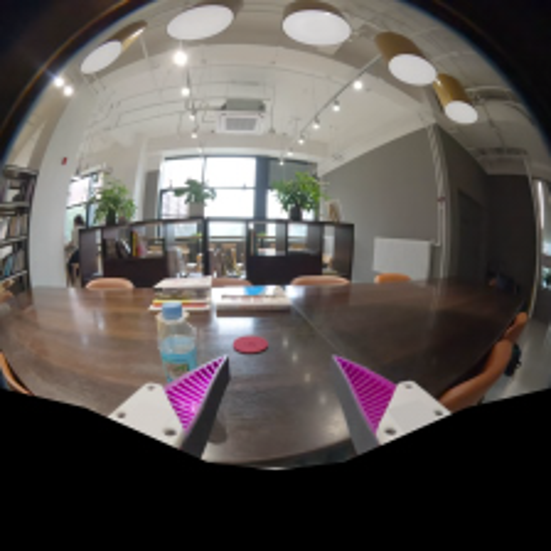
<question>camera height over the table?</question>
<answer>About 27.2 centimetres.</answer>
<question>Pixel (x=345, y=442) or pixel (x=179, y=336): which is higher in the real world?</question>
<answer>Pixel (x=179, y=336).</answer>
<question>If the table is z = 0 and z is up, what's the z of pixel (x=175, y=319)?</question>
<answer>About 15.3 centimetres.</answer>
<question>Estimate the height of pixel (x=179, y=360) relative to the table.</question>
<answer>About 9.3 centimetres.</answer>
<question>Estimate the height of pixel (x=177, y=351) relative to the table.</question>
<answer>About 10.7 centimetres.</answer>
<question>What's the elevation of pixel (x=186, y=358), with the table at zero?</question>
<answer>About 9.5 centimetres.</answer>
